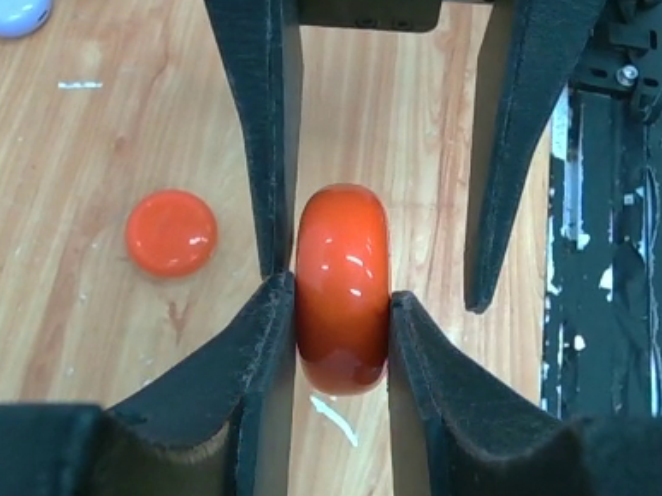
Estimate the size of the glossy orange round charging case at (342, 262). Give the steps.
Physical span ≈ 4.5 cm
Endpoints: (342, 185), (342, 394)
Span in pixels = 394 - 185 = 209 px
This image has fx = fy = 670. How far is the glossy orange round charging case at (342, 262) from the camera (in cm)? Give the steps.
Depth = focal length · physical span / span in pixels = 670 · 4.5 / 209 = 14.4 cm
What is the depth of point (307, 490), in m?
0.338
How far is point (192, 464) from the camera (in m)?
0.050
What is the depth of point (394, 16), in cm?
18.2
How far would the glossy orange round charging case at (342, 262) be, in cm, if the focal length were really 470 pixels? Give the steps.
Depth = focal length · physical span / span in pixels = 470 · 4.5 / 209 = 10.1 cm
